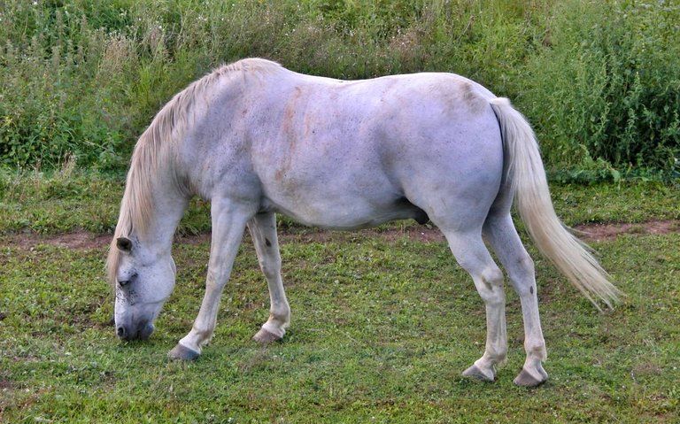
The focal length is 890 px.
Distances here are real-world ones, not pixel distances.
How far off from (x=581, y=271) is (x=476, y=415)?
3.42 ft

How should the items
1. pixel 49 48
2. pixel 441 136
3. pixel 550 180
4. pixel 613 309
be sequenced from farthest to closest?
1. pixel 49 48
2. pixel 550 180
3. pixel 613 309
4. pixel 441 136

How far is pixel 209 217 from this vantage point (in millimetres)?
7930

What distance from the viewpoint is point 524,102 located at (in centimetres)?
940

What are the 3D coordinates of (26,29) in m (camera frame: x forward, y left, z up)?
(10.38, 3.64, 2.12)

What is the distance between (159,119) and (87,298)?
5.32ft

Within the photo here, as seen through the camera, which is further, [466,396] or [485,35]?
[485,35]

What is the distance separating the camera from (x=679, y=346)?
559cm

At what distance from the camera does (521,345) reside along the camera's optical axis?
5863 millimetres

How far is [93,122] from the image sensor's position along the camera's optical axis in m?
9.10

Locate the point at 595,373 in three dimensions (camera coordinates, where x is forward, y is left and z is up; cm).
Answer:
(527, -151, -95)

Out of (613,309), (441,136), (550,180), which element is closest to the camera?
(441,136)

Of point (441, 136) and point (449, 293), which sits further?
point (449, 293)

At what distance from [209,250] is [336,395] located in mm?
2701

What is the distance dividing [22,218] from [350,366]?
376cm

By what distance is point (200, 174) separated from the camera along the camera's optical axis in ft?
18.4

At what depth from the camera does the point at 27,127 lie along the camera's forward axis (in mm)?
8953

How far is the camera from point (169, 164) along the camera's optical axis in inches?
223

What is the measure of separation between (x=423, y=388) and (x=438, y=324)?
1.11 m

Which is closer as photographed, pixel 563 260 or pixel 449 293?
pixel 563 260

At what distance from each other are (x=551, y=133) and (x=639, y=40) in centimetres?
122

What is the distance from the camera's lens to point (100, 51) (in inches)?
395

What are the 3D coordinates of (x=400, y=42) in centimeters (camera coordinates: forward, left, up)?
(1022, -69, 194)
